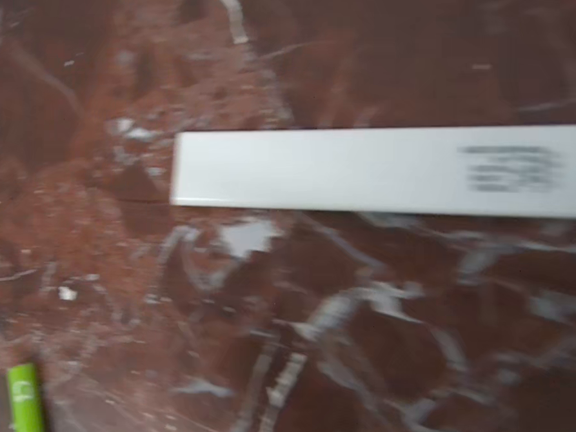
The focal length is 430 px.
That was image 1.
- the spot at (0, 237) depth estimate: 17 cm
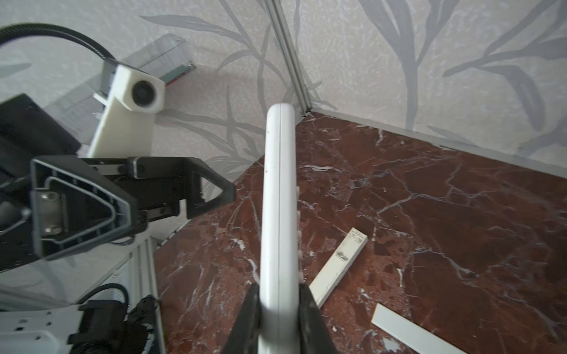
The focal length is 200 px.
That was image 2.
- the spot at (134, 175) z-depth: 18 cm
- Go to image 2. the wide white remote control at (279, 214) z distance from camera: 8 cm
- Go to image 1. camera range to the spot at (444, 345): 17 cm
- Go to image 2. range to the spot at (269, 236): 8 cm
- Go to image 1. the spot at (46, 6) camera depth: 19 cm
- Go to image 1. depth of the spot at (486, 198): 17 cm
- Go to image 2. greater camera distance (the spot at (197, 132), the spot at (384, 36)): the spot at (197, 132)
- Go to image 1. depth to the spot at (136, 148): 18 cm
